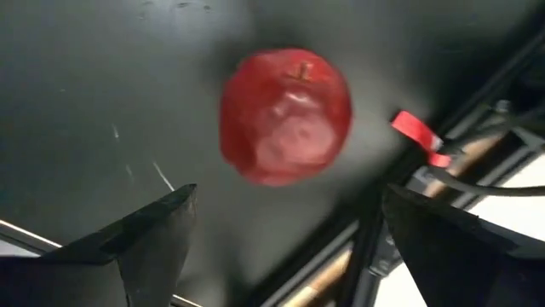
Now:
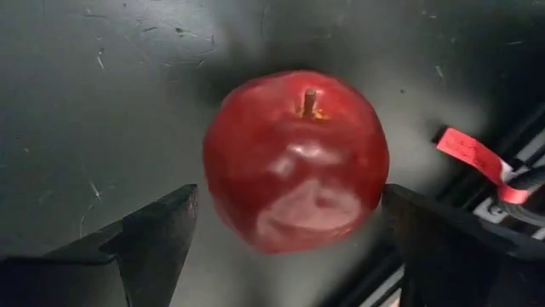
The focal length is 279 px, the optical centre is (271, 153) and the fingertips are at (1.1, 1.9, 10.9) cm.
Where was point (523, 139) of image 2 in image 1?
[454, 122]
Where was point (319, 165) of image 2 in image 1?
[307, 107]
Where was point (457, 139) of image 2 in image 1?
[407, 120]
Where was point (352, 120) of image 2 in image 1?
[331, 83]
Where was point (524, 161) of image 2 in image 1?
[452, 139]
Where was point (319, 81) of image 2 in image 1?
[310, 57]
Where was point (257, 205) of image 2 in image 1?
[261, 134]
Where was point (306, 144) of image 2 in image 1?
[297, 97]
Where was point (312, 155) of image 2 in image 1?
[302, 100]
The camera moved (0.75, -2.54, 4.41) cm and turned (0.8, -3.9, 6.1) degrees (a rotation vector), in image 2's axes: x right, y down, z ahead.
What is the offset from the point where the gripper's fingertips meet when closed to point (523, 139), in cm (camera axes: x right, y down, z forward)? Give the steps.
In image 1: (454, 122)
Lens distortion: small
Without the rotation = (454, 122) rotated by (-0.8, 3.9, -6.1) degrees = (478, 103)
Parallax in x = 478 - 523 = -45 px
Pixels from centre = 478 - 271 = 207 px
Depth = (focal length * move right - pixels from centre * move ahead) / parallax = (279 * 0.75 - 207 * 4.41) / (-45) = (209.25 - 912.87) / (-45) = -703.62 / (-45) = 15.6 cm
Right of the camera: about 14.3 cm
Down from the camera: about -0.8 cm
Offset = (right, down, depth) - fingertips = (14.3, -0.8, 15.6) - (1.1, 1.9, 10.9) = (13.2, -2.7, 4.7) cm
Between the fingers? no
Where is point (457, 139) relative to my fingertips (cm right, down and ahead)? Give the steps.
In image 1: (407, 120)
Lens distortion: small
Without the rotation = (407, 120) rotated by (-0.8, 3.9, -6.1) degrees = (427, 107)
Parallax in y = 107 - 139 = -32 px
Pixels from centre = 107 - 153 = -46 px
Depth = (focal length * move down - pixels from centre * move ahead) / parallax = (279 * (-2.54) - (-46) * 4.41) / (-32) = (-708.66 - (-202.86)) / (-32) = -505.8 / (-32) = 15.8 cm
Right of the camera: about 10.7 cm
Down from the camera: about -0.8 cm
Offset = (right, down, depth) - fingertips = (10.7, -0.8, 15.8) - (1.1, 1.9, 10.9) = (9.6, -2.7, 4.9) cm
Between the fingers? no
